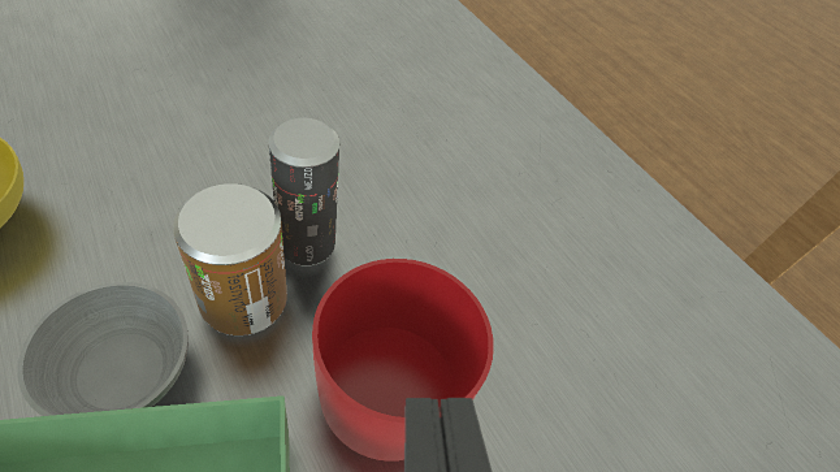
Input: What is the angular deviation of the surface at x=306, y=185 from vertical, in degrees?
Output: 0
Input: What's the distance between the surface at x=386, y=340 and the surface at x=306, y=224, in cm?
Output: 11.7
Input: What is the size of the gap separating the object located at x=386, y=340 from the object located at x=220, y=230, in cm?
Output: 5.0
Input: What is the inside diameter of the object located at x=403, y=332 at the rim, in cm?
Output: 11.3
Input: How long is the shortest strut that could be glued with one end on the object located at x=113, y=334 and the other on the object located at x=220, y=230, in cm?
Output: 1.5
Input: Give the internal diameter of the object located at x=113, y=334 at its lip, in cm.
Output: 10.5
